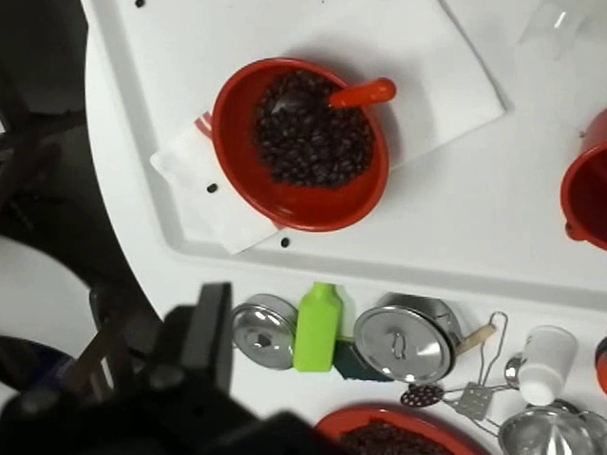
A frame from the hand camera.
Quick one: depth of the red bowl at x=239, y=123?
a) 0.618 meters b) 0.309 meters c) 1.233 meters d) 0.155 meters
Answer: a
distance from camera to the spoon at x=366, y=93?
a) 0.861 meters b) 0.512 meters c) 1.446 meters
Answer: b
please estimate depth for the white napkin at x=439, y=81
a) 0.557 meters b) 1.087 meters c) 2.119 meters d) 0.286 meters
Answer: a
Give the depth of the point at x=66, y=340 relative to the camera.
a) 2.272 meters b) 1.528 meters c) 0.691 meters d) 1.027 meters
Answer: b
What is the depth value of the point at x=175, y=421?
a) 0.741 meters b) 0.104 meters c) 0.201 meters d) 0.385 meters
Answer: b
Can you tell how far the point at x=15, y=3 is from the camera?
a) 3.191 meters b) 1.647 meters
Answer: b
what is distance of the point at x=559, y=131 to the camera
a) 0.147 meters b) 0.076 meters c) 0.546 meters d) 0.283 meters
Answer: c
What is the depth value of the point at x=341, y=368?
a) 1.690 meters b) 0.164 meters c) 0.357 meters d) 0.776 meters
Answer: d
